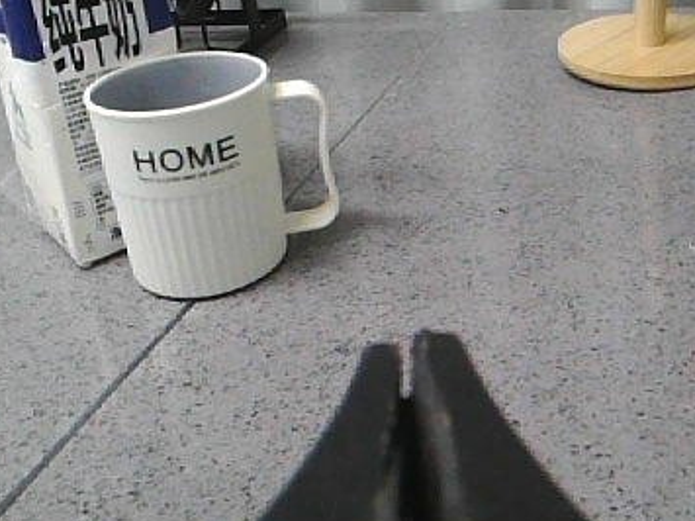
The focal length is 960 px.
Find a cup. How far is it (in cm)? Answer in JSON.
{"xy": [183, 122], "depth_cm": 41.2}
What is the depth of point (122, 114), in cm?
41.0
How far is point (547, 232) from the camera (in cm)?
47.9
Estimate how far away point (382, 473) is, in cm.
8.3
